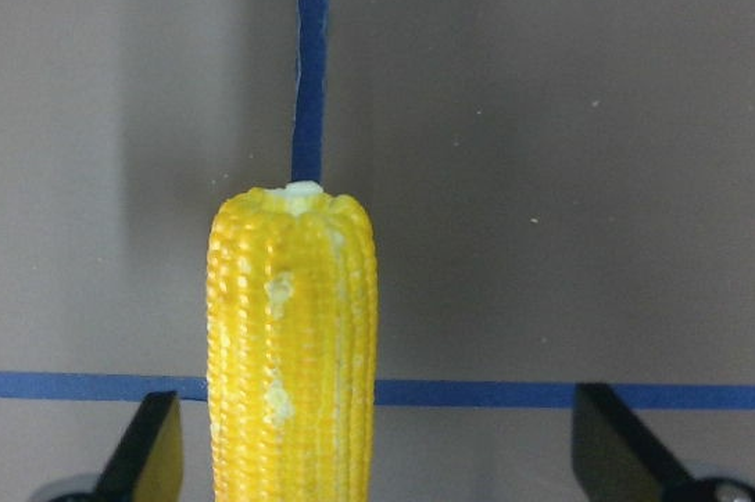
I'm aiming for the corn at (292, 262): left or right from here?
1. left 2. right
1
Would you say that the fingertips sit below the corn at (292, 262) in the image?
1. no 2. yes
2
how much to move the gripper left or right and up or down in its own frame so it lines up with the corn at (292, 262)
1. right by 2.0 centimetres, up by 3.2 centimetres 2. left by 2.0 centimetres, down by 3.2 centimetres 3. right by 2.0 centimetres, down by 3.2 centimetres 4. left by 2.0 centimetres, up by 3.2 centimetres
4
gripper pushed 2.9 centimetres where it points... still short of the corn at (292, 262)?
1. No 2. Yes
1
